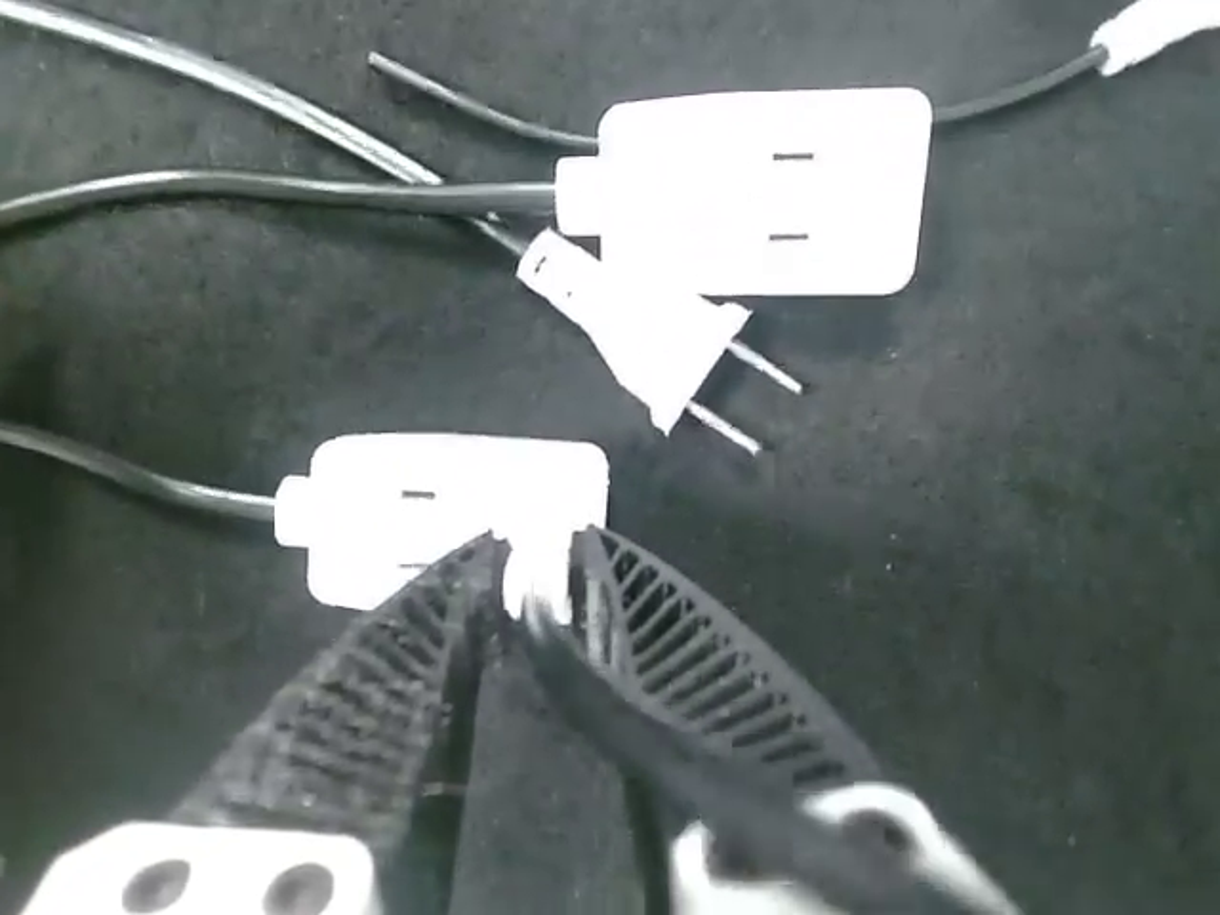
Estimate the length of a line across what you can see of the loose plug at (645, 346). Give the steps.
Physical size ≈ 2.0 cm
Endpoints: (614, 375), (700, 297)
Apparent size = √((700 - 614)² + (375 - 297)²) = 116 px
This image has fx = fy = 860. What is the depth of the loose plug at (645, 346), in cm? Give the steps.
Depth = focal length × physical size / apparent size = 860 × 2.0 / 116 = 14.8 cm
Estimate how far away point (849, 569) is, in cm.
15.6
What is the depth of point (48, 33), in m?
0.156
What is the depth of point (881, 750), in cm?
15.8
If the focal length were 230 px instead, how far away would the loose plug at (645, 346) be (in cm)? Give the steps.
Depth = focal length × physical size / apparent size = 230 × 2.0 / 116 = 4.0 cm
